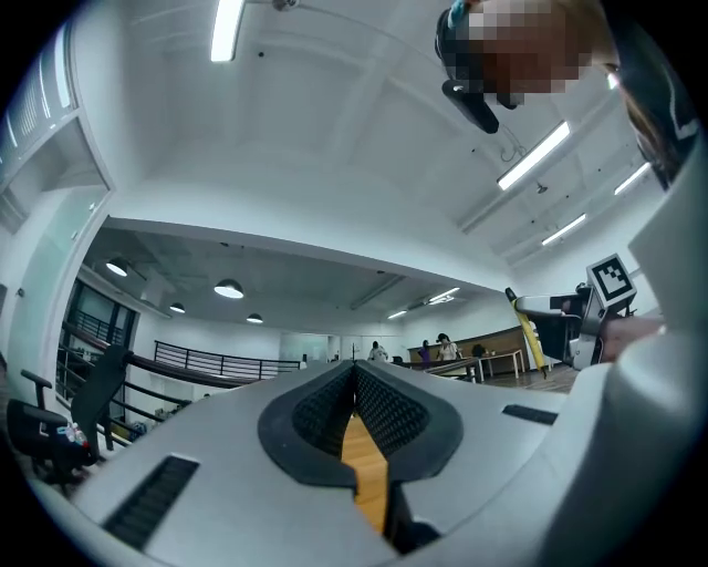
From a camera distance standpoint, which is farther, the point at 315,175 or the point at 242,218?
the point at 315,175

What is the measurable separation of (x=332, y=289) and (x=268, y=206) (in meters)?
4.613

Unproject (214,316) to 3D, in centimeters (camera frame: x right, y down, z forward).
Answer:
(-548.7, 135.2, 538.2)

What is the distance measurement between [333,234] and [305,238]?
29.9 cm

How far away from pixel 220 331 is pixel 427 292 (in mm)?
8471

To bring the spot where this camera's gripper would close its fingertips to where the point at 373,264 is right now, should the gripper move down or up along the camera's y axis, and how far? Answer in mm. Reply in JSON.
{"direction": "up", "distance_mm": 250}

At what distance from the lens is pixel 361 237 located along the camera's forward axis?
5.925 feet

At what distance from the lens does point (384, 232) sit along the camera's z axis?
6.607 feet

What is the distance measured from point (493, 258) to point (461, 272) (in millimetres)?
2103

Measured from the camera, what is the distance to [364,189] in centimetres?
224.6

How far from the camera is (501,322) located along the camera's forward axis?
13.860 feet

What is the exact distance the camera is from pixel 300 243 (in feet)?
4.837

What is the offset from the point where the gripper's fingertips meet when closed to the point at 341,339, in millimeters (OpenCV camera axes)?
(-578, 2572, 7248)

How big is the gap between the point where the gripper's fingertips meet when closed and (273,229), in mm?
1595

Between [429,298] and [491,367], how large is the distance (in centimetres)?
324.0

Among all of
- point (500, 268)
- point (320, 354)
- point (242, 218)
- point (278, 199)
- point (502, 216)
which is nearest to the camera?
point (242, 218)

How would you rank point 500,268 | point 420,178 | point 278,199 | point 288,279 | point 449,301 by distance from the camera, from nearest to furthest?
point 278,199, point 420,178, point 500,268, point 288,279, point 449,301

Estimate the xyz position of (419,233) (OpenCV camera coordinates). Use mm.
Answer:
(986, -729, 2349)

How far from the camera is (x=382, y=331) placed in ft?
25.916

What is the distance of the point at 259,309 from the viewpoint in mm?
6194

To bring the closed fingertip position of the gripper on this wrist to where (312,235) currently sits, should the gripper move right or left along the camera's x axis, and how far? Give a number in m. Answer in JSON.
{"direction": "left", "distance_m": 0.407}

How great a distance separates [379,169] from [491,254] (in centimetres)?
344.4

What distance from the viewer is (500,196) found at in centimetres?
237.8

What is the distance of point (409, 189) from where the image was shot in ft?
8.792

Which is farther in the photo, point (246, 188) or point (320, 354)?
point (320, 354)

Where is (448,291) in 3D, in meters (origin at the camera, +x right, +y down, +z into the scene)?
(3.074, 0.325, 4.996)

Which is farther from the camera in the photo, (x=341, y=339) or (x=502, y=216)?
(x=341, y=339)
